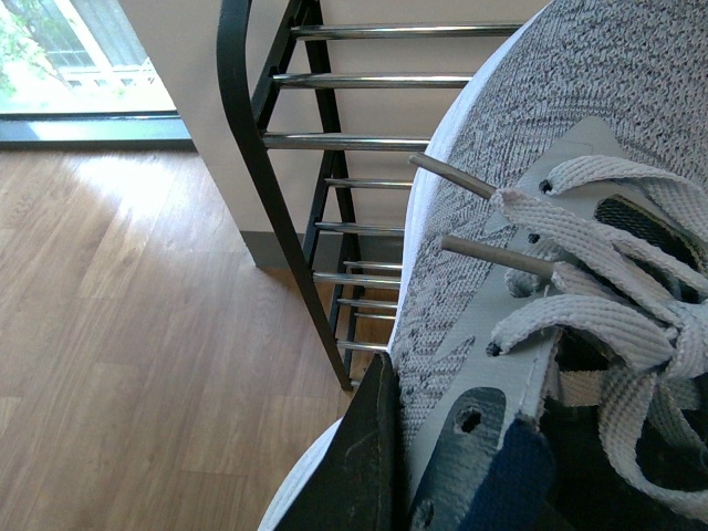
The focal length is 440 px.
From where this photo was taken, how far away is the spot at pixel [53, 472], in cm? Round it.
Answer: Around 67 centimetres
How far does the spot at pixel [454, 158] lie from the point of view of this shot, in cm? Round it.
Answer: Around 11 centimetres
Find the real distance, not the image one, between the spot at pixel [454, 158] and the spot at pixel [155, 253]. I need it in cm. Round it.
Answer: Around 86 centimetres
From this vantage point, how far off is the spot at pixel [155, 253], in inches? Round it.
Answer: Around 34 inches
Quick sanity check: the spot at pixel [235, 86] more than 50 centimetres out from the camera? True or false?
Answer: False
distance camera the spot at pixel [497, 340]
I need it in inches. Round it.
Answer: Around 3 inches
